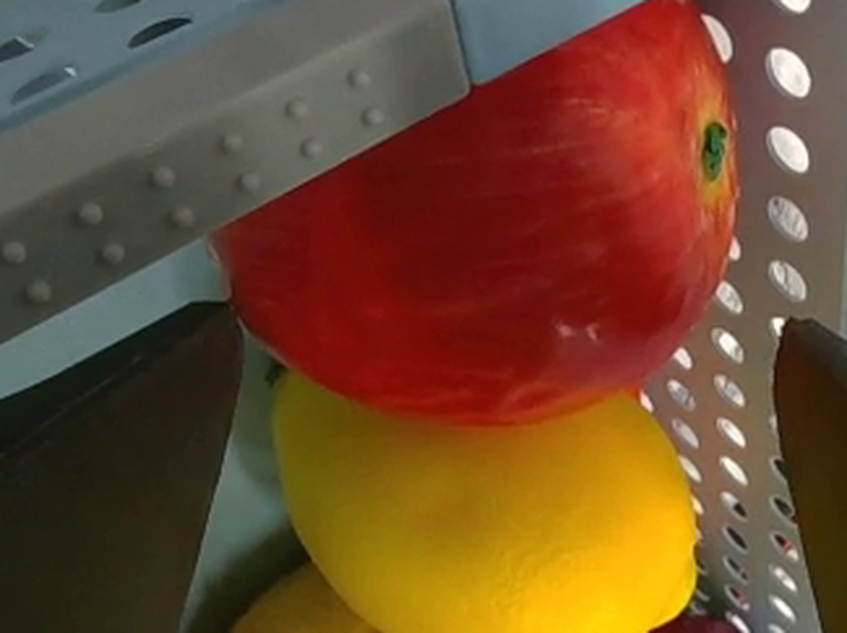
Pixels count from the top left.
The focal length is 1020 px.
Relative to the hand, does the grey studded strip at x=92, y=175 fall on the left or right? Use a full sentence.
The grey studded strip at x=92, y=175 is positioned to the gripper's left.

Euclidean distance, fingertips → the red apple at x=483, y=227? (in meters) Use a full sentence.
The straight-line distance between the gripper tips and the red apple at x=483, y=227 is 0.030m.

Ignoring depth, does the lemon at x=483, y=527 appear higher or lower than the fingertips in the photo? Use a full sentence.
In the photo, the lemon at x=483, y=527 appears lower than the fingertips.

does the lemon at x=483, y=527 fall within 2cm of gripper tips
no

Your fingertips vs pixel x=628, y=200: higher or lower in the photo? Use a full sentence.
The fingertips are lower in the photo.

